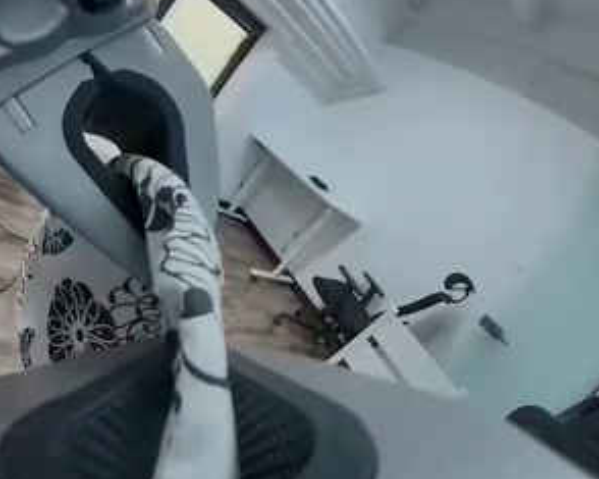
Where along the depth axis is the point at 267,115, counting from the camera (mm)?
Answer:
roughly 2891mm
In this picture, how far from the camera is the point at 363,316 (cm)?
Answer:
roughly 219.5cm
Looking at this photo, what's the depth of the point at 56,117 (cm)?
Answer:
roughly 8.5cm
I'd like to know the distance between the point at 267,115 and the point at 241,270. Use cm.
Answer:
roughly 153.3cm
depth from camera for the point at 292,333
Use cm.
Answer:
roughly 242.5cm
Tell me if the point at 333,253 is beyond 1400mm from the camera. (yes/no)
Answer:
yes
